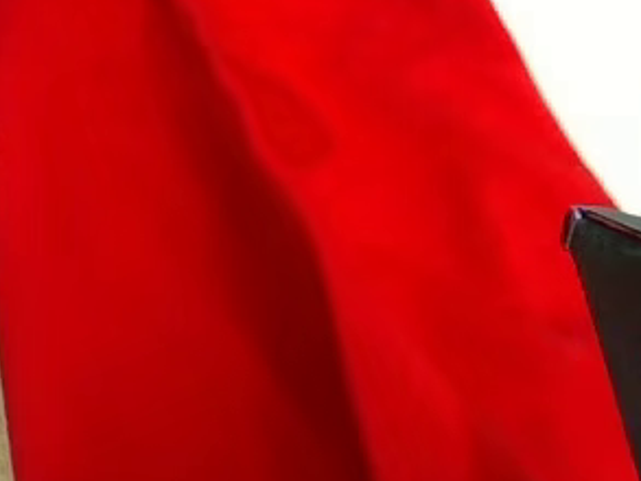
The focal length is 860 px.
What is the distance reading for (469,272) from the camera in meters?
0.173

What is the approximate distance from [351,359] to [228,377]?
0.023m

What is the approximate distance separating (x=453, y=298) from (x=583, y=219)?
6.5cm

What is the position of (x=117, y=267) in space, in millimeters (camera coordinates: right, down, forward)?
(-41, 5, 171)

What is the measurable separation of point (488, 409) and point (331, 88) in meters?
0.091

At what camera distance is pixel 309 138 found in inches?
7.68

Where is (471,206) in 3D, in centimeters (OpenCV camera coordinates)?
(3.1, -0.7, 18.5)

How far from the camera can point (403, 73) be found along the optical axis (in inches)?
8.41

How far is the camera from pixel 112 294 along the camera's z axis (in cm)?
16.7

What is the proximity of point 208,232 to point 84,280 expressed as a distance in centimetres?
2.7

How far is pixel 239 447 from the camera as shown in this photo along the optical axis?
14.8 cm

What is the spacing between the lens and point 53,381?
153mm

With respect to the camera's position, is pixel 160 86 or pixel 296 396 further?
pixel 160 86

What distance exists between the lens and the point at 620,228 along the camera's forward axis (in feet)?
0.316

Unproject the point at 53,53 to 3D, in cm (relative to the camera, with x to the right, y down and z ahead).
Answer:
(-6.7, -4.7, 20.6)

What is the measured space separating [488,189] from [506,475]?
2.60 inches

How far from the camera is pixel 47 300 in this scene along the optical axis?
16.3 centimetres

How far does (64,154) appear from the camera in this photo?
0.186 meters

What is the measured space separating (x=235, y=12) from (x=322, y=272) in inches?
3.78
